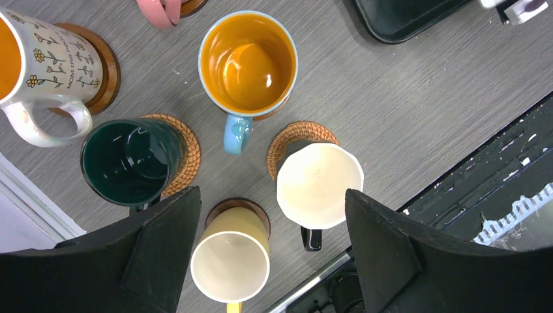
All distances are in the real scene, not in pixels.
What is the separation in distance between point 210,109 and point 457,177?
1.152 ft

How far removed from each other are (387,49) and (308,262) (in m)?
0.310

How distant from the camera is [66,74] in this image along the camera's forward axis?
272mm

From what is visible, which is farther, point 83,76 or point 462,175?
point 462,175

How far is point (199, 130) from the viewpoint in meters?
0.367

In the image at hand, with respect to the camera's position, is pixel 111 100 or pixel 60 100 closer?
pixel 60 100

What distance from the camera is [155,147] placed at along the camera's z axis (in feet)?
1.194

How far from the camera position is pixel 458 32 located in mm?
354

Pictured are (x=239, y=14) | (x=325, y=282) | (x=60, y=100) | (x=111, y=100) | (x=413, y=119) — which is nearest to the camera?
(x=239, y=14)

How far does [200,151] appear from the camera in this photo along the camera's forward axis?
37.0 centimetres

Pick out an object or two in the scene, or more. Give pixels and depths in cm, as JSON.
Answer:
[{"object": "cups", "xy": [248, 62], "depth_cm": 34.0}]

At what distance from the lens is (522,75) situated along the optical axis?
0.367m

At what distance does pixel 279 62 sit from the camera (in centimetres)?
32.9

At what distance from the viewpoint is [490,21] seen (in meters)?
0.353

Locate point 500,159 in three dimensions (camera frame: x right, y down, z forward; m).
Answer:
(0.312, 0.001, 0.387)

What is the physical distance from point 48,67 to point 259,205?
271 millimetres

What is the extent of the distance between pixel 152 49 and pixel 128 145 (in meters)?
0.122

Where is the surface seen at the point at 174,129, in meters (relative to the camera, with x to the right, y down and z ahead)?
(-0.122, -0.035, 0.339)
